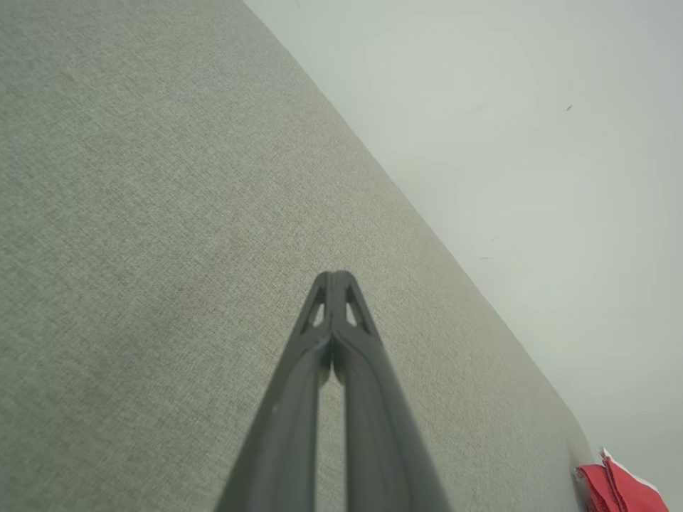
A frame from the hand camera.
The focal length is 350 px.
<question>Where along the depth axis is the spot at (653,363), counting from the camera? No need to be exact.</question>
<answer>75 cm.</answer>
<question>Estimate the camera's range to the small red garment at (617,489). No need to be exact.</question>
<answer>41 cm.</answer>
<question>How far is it from the spot at (234,35) over to the small red garment at (617,489)? No need to be exact.</question>
<answer>66 cm.</answer>
<question>How much is the distance from the spot at (459,356) to the spot at (484,365)? No need to be exact.</question>
<answer>6 cm.</answer>
<question>The spot at (34,187) closer than 30 cm to the lens? Answer yes or no.</question>
<answer>Yes.</answer>
<question>Let me know the depth of the spot at (484,365). No need to be exact.</question>
<answer>37 cm.</answer>
<question>Find the distance between the spot at (234,35) and the camera. No need to be exact.</question>
<answer>31 cm.</answer>
<question>Depth estimate for the spot at (38,227), please. No need to be exact.</question>
<answer>13 cm.</answer>
